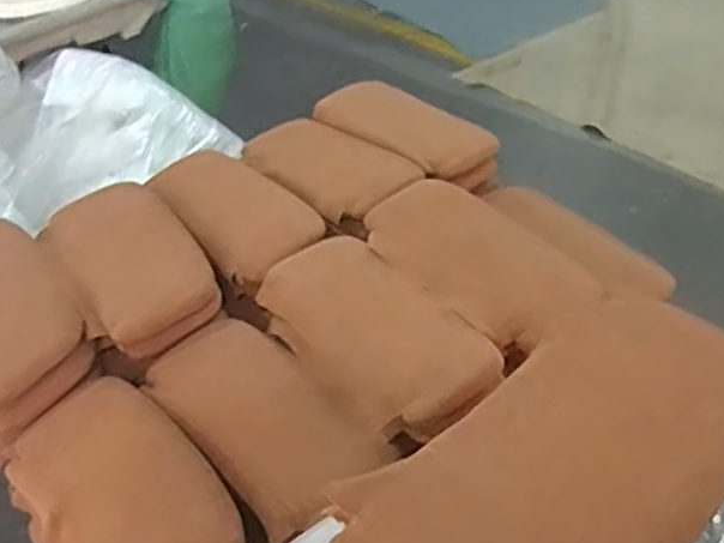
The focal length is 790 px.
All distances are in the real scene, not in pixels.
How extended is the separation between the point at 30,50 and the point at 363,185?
1.477 metres

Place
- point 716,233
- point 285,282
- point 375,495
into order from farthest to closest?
point 716,233 → point 285,282 → point 375,495

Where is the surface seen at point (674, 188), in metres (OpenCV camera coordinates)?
(0.890, -0.236, 2.239)

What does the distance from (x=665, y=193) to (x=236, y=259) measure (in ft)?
4.525

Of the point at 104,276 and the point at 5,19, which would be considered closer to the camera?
the point at 104,276

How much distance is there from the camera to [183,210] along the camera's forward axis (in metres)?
1.582

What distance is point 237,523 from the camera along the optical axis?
107.3 cm

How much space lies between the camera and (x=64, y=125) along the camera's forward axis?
2.210 metres

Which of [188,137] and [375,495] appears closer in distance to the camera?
[375,495]

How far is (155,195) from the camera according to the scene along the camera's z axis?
5.303ft

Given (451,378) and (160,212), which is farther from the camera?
(160,212)

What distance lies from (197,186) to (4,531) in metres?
1.084

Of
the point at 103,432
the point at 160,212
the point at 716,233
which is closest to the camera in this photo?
the point at 103,432

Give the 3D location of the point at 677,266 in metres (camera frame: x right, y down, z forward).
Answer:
(0.888, -0.013, 2.207)

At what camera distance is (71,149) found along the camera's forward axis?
2.180m

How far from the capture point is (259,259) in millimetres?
1453

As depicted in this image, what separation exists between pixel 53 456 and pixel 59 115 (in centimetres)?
127.5

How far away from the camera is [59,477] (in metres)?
1.217

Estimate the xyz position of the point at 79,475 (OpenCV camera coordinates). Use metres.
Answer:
(-0.434, 0.314, 1.214)

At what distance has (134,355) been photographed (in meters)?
1.349

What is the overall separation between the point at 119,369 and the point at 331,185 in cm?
54.2

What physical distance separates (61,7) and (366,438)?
2.044 m

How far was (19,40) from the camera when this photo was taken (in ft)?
8.145
